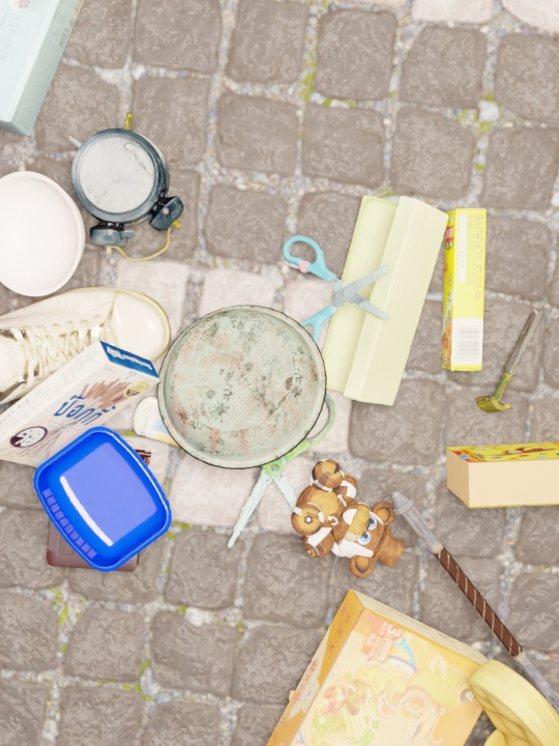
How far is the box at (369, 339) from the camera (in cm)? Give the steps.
Edges: (408, 197), (353, 400)
Real span ≈ 19.3 cm
Span in pixels = √((408 - 353)² + (400 - 197)²) = 210 px
Focal length ≈ 950 px
Depth = focal length · real span / span in pixels = 950 · 19.3 / 210 = 87.3 cm
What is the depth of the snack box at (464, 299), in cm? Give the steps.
Edges: (466, 208), (462, 371)
Real span ≈ 15.1 cm
Span in pixels = √((466 - 462)² + (371 - 208)²) = 163 px
Depth = focal length · real span / span in pixels = 950 · 15.1 / 163 = 88.0 cm
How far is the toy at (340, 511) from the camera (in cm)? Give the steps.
Edges: (300, 492), (396, 564)
Real span ≈ 11.1 cm
Span in pixels = √((396 - 300)² + (564 - 492)²) = 120 px
Depth = focal length · real span / span in pixels = 950 · 11.1 / 120 = 87.9 cm
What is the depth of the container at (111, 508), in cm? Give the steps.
Edges: (40, 465), (136, 561)
Real span ≈ 12.3 cm
Span in pixels = √((136 - 40)² + (561 - 465)²) = 136 px
Depth = focal length · real span / span in pixels = 950 · 12.3 / 136 = 85.9 cm
